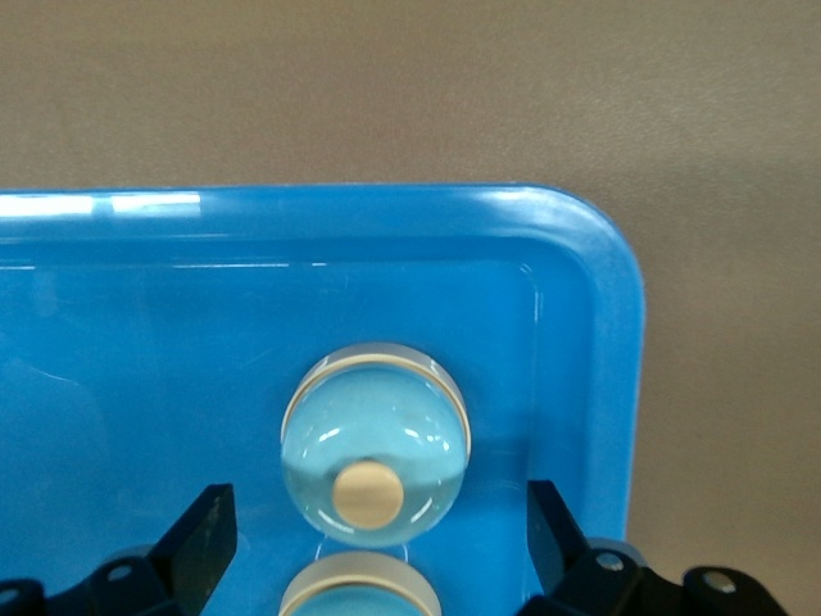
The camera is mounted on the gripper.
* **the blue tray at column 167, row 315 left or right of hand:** Left
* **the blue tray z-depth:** 170 mm
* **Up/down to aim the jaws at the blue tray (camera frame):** Up
